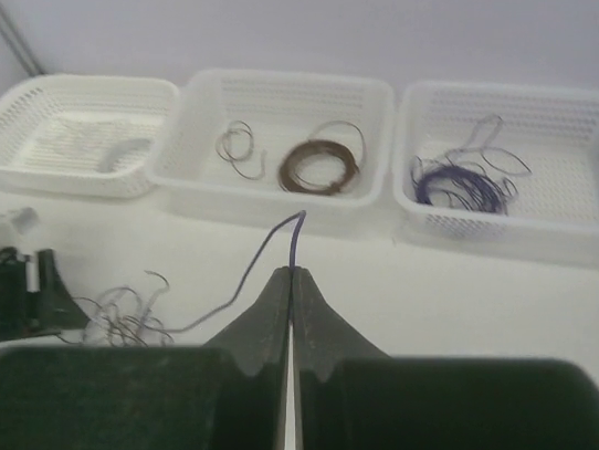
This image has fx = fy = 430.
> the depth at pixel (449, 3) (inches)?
Around 24.7 inches.
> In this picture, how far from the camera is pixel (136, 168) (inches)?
I'd estimate 25.8 inches.
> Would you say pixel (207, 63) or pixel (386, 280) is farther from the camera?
pixel (207, 63)
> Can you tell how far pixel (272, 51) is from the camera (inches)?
About 30.2 inches.
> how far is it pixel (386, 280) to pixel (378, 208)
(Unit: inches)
4.9 inches or so.
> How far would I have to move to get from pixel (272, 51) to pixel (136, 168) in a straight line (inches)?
Just about 12.6 inches.
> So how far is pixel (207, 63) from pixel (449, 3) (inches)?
They're about 17.3 inches apart.
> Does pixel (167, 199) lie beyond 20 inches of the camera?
Yep.
